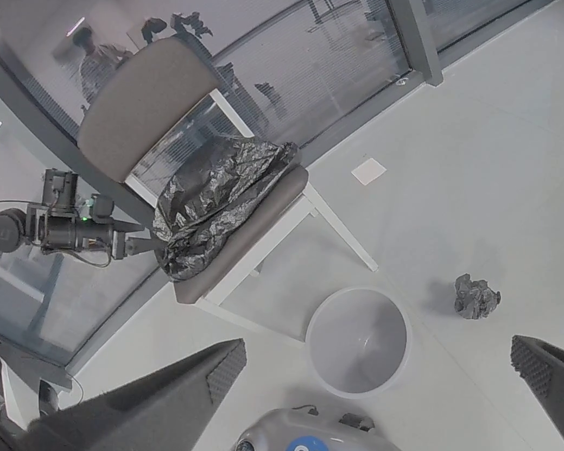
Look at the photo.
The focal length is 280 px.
1. Depth of pixel (533, 260) from the viewer?
A) 537 mm
B) 764 mm
A
2. closer one? pixel (261, 222) / pixel (486, 39)
A) pixel (261, 222)
B) pixel (486, 39)
A
3. In this picture, how far from the camera is pixel (345, 141)?
A) 2400 mm
B) 1290 mm
B
4. Between pixel (452, 220) and pixel (447, 71), which is at greater depth?
A) pixel (447, 71)
B) pixel (452, 220)
A
5. please estimate depth for pixel (168, 317)
A) 4560 mm
B) 2490 mm
C) 743 mm
D) 1360 mm
D
6. Q: distance between pixel (168, 317) and pixel (486, 39)?
A) 2241 mm
B) 516 mm
C) 1075 mm
A
